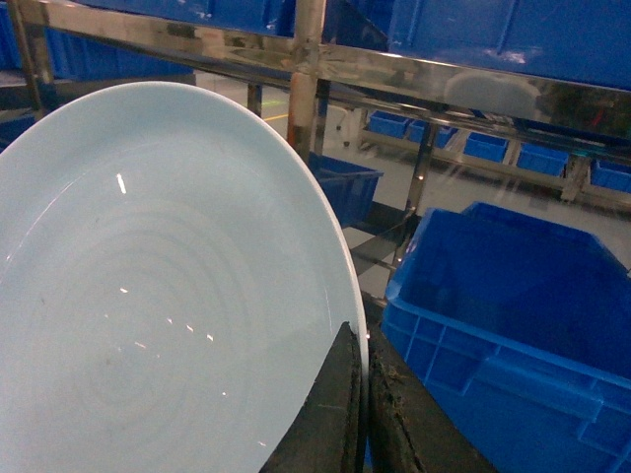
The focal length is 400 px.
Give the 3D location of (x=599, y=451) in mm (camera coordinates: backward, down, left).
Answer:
(-379, 199, -267)

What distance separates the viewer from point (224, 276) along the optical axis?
127 millimetres

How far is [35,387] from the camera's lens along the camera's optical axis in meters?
0.137

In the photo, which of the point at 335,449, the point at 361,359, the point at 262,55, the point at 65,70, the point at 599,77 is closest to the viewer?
the point at 335,449

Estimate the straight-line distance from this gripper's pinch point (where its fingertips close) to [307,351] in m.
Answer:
0.015

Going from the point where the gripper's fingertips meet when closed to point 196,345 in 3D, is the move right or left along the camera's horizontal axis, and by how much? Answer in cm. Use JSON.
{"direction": "left", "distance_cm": 4.9}

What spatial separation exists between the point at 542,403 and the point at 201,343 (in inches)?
14.53

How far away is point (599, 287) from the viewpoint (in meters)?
0.707

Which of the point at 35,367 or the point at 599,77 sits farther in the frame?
the point at 599,77

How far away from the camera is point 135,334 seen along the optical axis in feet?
0.439

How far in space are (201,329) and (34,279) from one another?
73 millimetres

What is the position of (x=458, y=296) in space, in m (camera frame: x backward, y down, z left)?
(-0.813, 0.106, -0.282)

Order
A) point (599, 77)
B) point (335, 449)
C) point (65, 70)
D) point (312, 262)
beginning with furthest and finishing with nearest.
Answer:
1. point (65, 70)
2. point (599, 77)
3. point (312, 262)
4. point (335, 449)

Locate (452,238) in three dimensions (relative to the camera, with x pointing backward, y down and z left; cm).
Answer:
(-79.5, -1.2, -26.2)

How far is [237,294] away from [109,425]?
61 mm

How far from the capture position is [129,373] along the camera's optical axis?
5.14 inches

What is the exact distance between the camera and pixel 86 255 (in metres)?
0.145

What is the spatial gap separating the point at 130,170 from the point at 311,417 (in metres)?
0.116

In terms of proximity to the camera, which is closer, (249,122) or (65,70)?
(249,122)

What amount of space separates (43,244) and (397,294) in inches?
12.71

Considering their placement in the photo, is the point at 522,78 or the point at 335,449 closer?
the point at 335,449

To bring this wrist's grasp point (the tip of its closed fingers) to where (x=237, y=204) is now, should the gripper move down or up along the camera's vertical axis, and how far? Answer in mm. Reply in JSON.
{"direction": "up", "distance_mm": 36}

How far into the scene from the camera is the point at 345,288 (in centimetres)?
9.3

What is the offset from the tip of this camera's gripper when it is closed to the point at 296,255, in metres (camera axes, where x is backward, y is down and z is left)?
(-0.013, -0.020, 0.016)

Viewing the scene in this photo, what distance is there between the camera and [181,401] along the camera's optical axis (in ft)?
0.405

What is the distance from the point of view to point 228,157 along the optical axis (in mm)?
127

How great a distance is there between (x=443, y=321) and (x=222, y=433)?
0.308 m
